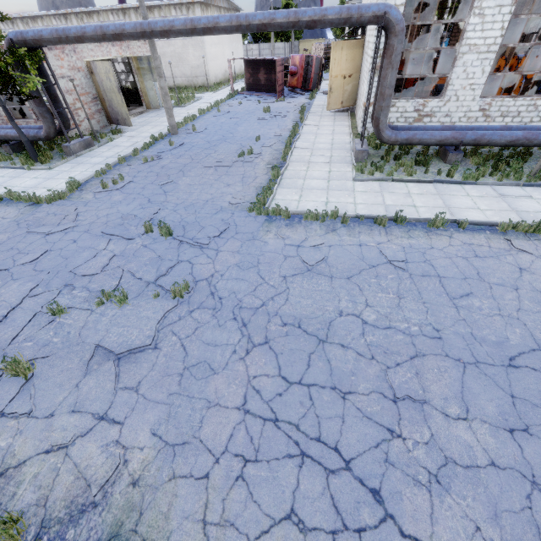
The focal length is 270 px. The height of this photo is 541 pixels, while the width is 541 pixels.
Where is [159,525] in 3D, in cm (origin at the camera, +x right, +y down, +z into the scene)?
(-141, 324, 344)

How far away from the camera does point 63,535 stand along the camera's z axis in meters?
3.41

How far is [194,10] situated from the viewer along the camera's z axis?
30.0 metres

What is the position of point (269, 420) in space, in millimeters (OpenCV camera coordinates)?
(-20, 2399, 4324)

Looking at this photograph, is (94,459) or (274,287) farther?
(274,287)

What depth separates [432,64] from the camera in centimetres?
2377

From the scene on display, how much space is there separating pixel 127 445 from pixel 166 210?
7777 millimetres

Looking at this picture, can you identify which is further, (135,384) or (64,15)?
(64,15)

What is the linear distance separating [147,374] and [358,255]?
5.77m

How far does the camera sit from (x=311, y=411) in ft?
14.4

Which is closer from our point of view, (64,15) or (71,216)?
(71,216)

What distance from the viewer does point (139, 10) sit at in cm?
3097

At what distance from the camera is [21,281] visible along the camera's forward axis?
722 centimetres

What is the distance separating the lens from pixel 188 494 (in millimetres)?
3666

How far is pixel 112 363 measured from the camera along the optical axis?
5.13m

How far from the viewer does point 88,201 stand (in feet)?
35.4

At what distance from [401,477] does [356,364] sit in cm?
170

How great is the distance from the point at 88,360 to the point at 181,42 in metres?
40.0

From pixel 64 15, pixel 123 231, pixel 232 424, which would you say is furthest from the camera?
pixel 64 15

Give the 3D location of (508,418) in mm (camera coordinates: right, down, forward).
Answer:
(3691, 2288, 4195)

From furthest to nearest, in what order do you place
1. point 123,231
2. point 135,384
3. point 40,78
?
point 40,78
point 123,231
point 135,384

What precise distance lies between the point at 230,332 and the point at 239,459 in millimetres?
2281

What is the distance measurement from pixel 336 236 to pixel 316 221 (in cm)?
100
